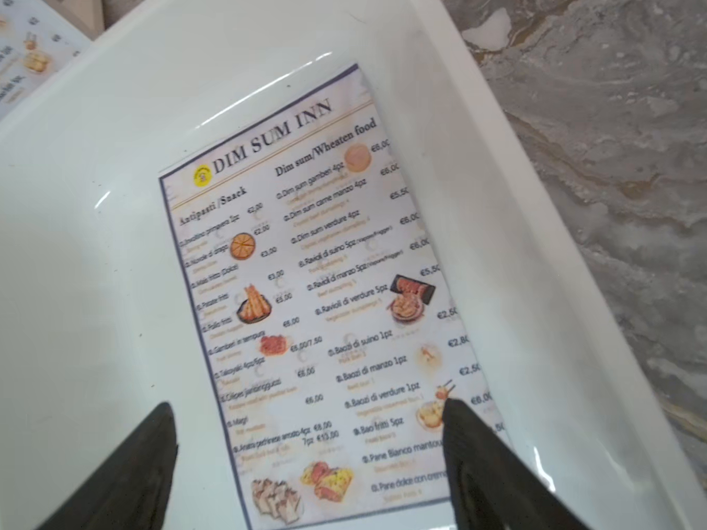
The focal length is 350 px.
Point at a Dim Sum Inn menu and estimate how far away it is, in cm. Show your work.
Location: (338, 349)
Opposite edges: (206, 360), (439, 266)
Size in pixels = √((439 - 206)² + (360 - 266)²) = 251 px
Real size ≈ 14.2 cm
Depth = focal length × real size / size in pixels = 350 × 14.2 / 251 = 19.8 cm
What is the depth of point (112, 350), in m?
0.225
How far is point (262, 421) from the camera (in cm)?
19.3
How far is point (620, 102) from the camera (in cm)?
14.8
